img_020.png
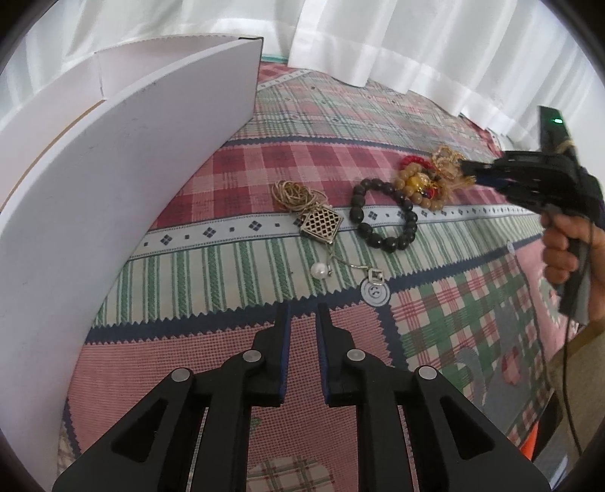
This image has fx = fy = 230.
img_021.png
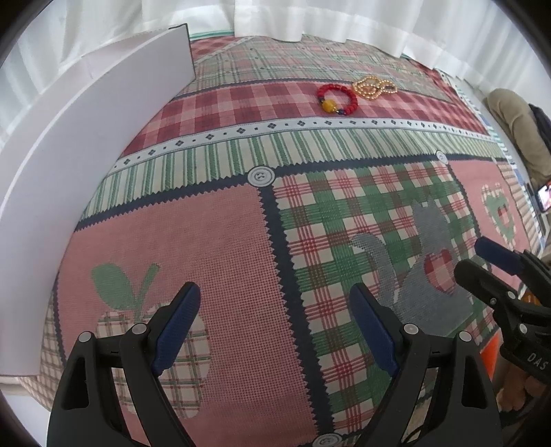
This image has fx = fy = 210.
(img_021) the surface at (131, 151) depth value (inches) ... 7
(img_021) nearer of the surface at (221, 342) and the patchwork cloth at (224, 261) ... surface at (221, 342)
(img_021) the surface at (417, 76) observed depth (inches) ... 13
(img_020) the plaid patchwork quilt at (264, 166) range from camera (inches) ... 8
